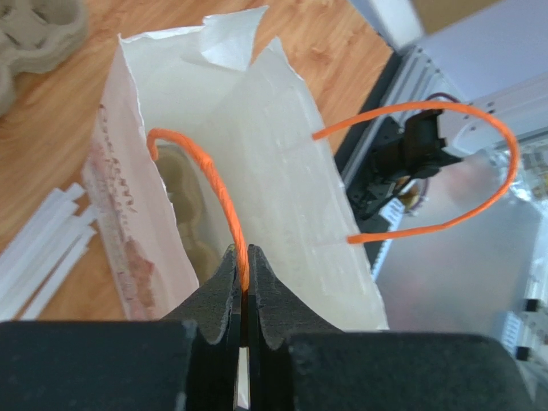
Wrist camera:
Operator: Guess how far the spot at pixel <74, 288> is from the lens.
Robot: That's 38.6 cm.
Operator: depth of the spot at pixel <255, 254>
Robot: 13.1 cm from the camera.
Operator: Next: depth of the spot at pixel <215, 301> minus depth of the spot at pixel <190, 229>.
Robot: -34.7 cm, approximately.
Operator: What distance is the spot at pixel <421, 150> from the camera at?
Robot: Approximately 53.7 cm.
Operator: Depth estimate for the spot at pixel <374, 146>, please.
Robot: About 65.8 cm.
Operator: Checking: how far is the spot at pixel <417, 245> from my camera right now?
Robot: 67.5 cm, roughly.
